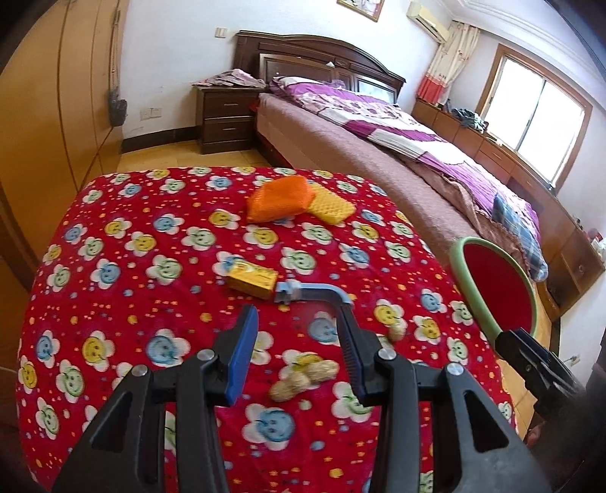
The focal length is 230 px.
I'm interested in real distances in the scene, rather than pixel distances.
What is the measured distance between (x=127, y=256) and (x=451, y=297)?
0.400m

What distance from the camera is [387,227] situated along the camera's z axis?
337 millimetres

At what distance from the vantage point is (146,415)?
0.045m

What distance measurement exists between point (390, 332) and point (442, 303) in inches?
4.11

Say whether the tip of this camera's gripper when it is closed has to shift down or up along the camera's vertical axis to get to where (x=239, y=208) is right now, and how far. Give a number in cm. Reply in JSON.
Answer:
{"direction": "up", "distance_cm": 9.1}

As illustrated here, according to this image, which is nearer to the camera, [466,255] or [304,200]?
[304,200]

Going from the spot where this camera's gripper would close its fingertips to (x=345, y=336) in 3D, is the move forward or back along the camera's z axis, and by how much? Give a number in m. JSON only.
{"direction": "back", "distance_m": 0.033}

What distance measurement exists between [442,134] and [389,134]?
7.479ft

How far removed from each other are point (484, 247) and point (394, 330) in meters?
0.333

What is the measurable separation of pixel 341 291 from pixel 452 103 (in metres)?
3.690

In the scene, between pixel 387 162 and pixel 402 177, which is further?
pixel 387 162

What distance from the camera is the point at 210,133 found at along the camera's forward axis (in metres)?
1.416

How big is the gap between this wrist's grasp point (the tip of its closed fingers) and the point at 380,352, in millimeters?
62

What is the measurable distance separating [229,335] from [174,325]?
119mm

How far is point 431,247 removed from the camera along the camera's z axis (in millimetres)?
669

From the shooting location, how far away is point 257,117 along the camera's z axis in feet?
4.791

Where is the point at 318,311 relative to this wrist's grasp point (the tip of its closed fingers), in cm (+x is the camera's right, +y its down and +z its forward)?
(1.8, 2.3, 8.6)

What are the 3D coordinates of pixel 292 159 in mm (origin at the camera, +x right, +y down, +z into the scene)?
(-46, -518, 1246)

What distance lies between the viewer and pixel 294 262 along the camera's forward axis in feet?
0.836

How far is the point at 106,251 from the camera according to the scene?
0.657 ft

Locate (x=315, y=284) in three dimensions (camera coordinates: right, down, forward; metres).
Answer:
(0.015, 0.032, 0.219)

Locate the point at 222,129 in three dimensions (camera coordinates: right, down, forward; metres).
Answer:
(-0.556, -0.870, 1.439)

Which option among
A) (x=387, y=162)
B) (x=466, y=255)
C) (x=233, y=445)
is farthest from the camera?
(x=387, y=162)

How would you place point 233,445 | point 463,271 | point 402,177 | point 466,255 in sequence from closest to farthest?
point 233,445 → point 463,271 → point 466,255 → point 402,177

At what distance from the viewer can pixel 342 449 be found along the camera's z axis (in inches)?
5.08

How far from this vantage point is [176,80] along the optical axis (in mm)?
1212

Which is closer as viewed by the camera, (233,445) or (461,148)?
(233,445)
